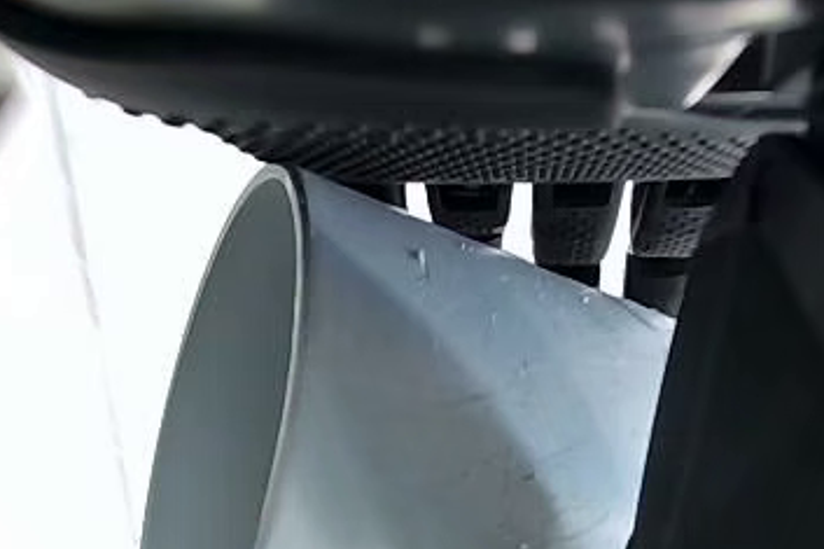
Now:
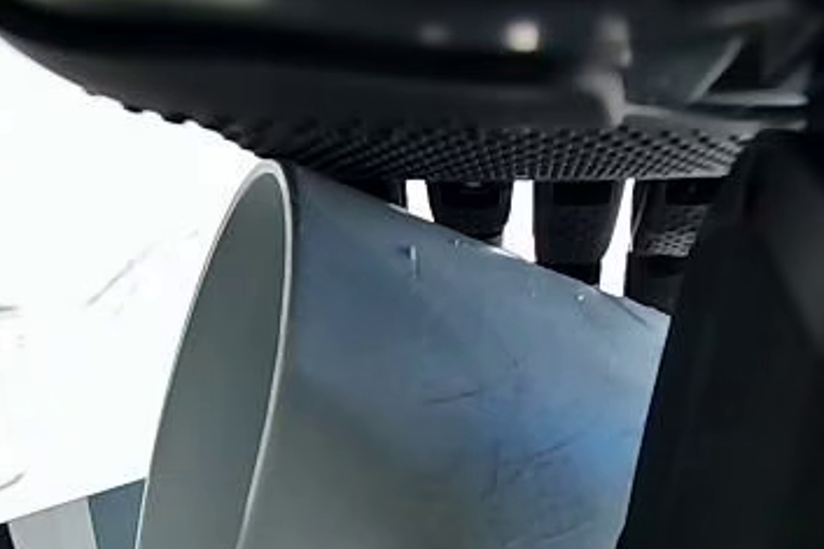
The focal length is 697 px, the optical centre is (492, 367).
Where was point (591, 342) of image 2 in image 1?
moved
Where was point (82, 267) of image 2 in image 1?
hidden
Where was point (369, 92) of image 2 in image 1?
on the gripper
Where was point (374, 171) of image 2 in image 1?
on the gripper
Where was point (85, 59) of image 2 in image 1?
on the gripper
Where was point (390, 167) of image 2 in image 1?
on the gripper
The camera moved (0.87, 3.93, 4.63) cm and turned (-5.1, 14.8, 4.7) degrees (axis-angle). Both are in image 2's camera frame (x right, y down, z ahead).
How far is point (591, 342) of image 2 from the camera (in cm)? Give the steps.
Match in image 1: it moved, so can't triangulate
Estimated depth ≈ 9.9 cm
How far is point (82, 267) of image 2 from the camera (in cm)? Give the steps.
Match in image 1: hidden, so can't triangulate
Estimated depth ≈ 83.5 cm
